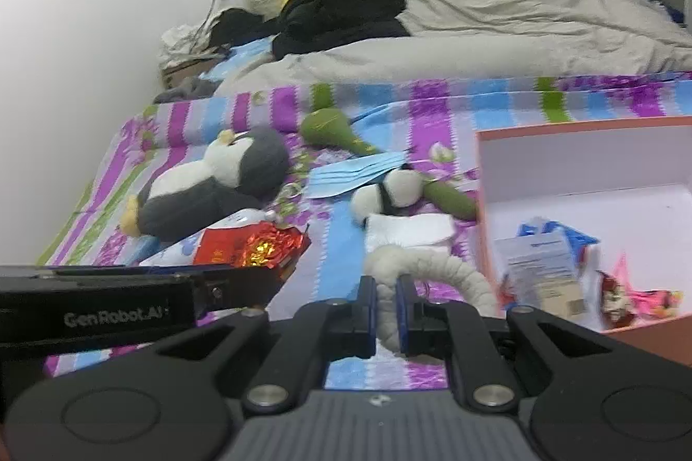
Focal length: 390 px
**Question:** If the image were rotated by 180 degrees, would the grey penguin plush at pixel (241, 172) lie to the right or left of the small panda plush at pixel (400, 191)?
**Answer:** right

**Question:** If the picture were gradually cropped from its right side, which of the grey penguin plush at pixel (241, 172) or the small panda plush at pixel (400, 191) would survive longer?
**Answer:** the grey penguin plush

